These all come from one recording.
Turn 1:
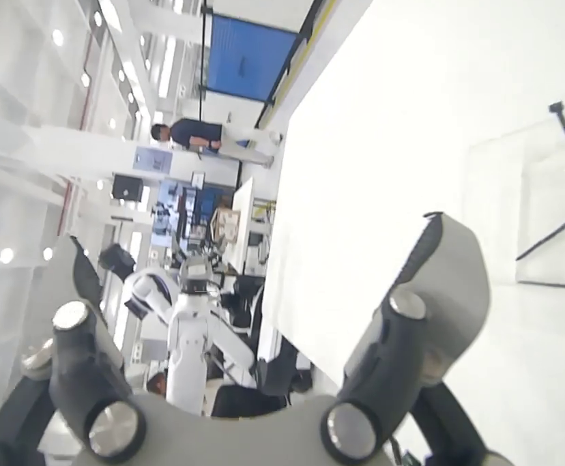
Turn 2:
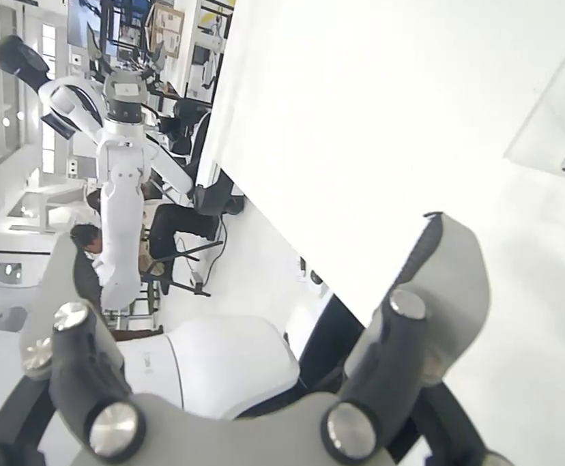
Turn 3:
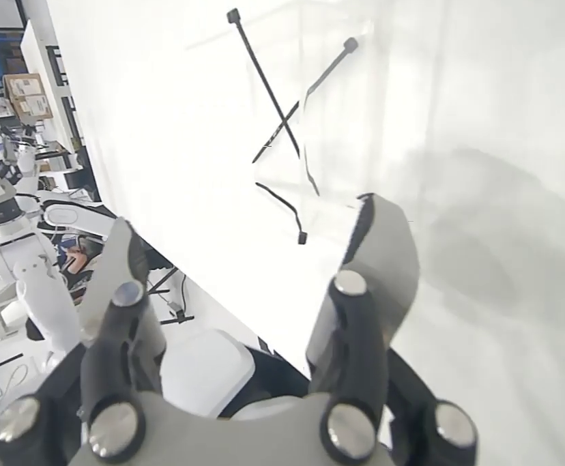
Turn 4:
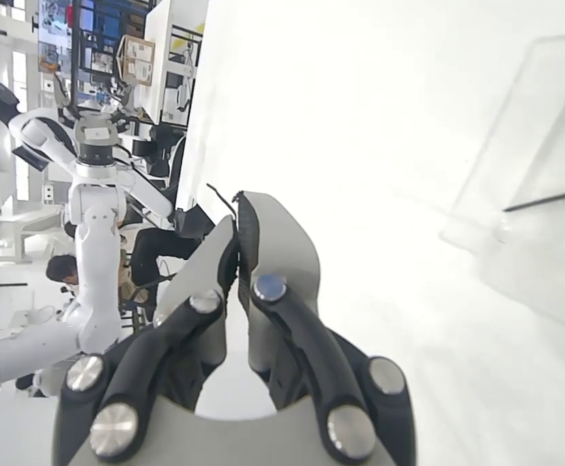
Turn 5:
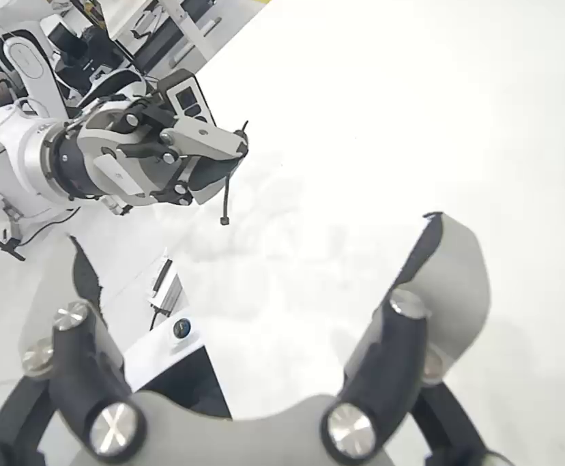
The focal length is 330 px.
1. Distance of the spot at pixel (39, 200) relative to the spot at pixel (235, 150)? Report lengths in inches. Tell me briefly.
Best guess: 8.0 inches.
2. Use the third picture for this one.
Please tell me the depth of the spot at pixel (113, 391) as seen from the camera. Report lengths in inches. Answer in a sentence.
That's 2.4 inches.
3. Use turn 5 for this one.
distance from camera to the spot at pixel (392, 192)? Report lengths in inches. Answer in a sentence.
I'd say 12.1 inches.
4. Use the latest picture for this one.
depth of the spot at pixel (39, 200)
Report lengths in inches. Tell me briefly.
About 10.0 inches.
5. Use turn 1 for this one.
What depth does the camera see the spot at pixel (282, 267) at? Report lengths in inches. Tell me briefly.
29.7 inches.
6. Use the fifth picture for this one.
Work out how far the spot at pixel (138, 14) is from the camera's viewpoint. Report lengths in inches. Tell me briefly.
Roughly 45.8 inches from the viewpoint.
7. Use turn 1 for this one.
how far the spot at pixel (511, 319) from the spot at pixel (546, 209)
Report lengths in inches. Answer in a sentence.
It's about 3.0 inches.
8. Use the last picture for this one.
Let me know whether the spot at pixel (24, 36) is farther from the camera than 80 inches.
no
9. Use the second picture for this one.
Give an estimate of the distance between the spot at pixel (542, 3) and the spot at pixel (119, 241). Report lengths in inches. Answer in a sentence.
That's roughly 26.5 inches.
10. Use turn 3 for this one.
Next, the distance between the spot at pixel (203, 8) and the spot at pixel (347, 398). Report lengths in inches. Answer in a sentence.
My estimate is 9.8 inches.
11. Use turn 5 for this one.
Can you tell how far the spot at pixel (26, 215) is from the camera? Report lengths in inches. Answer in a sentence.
I'd say 10.7 inches.
